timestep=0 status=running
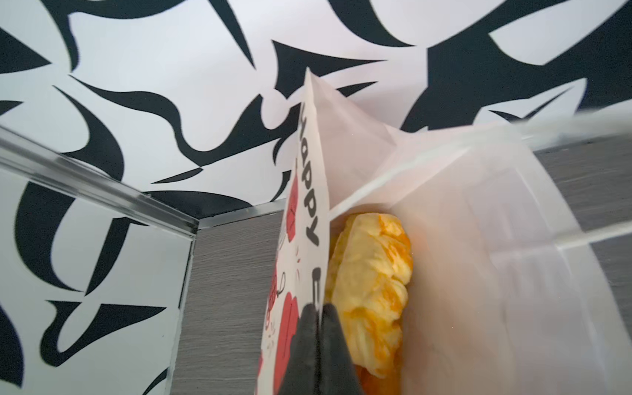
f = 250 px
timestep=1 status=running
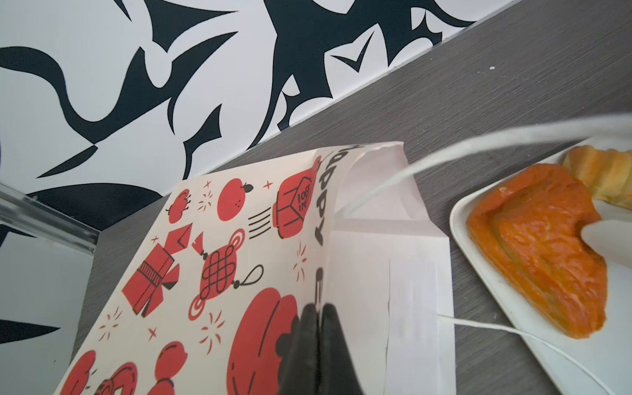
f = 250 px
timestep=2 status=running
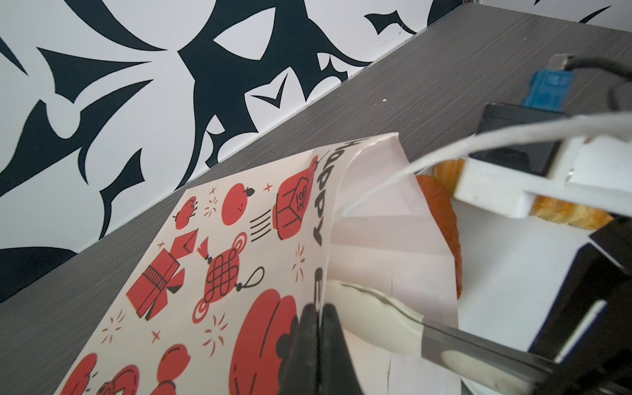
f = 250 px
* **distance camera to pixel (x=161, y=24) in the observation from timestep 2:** 332mm
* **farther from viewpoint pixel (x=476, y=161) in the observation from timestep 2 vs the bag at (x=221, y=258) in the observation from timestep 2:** the bag at (x=221, y=258) in the observation from timestep 2
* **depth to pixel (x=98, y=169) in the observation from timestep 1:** 415mm
